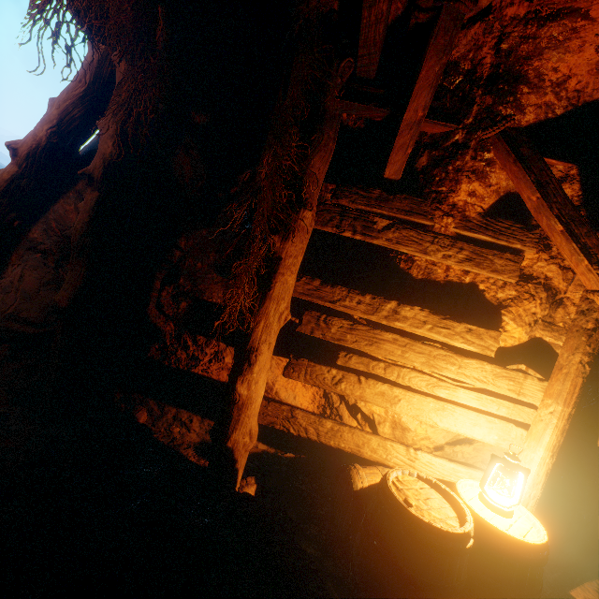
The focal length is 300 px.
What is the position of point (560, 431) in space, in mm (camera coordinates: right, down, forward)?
(2159, 1097, 2480)

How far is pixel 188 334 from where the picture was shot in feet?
11.6

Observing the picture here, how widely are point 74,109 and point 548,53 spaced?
416 cm

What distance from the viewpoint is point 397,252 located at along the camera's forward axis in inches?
117

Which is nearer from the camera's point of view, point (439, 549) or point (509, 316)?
point (439, 549)

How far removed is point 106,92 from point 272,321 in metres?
3.03

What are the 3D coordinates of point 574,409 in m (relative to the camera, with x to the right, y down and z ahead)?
(2.27, 0.91, 2.47)

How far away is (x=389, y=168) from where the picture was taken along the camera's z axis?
9.02 feet

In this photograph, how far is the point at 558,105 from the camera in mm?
2170

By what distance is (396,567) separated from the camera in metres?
1.89

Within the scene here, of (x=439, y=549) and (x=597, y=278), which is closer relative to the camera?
(x=439, y=549)

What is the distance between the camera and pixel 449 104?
8.02 feet

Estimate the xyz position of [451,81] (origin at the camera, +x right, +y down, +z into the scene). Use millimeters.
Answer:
(1199, -1716, 2361)

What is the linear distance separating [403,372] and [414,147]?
2118 mm

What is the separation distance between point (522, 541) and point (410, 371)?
52.8 inches

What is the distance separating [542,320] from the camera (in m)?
2.83

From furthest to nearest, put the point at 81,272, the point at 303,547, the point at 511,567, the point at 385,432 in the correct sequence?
the point at 385,432 → the point at 81,272 → the point at 303,547 → the point at 511,567

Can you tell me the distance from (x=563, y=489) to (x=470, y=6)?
441 centimetres

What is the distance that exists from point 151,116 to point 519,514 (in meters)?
4.18

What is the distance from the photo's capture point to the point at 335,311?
3.30 meters

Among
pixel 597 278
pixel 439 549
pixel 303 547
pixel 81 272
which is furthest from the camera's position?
pixel 81 272

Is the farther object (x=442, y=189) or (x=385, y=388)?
(x=385, y=388)

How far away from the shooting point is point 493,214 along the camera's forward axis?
2.79 metres
